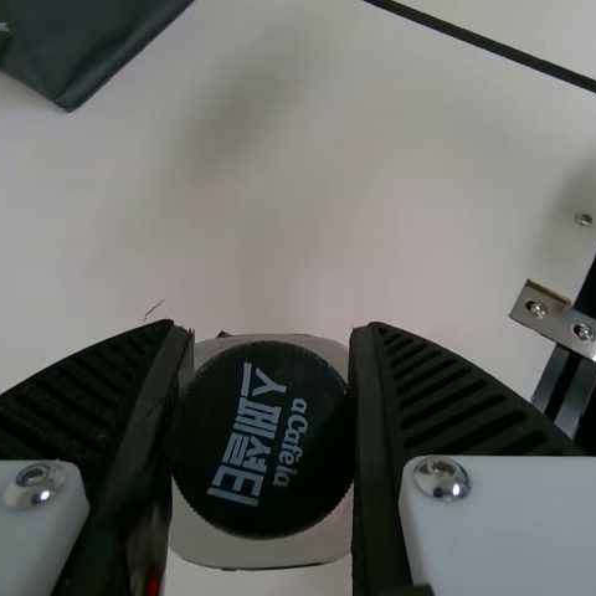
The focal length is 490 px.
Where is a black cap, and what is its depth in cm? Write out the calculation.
Pixel: (263, 422)
Edge pixels: (263, 342), (263, 537)
Span in the image = 537 − 342 = 195 px
Physical span ≈ 3.9 cm
Distance = focal length × physical span ÷ span in the image = 490 × 3.9 ÷ 195 = 9.8 cm
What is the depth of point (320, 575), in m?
0.306
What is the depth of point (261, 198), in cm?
41.8
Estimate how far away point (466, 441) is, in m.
0.081
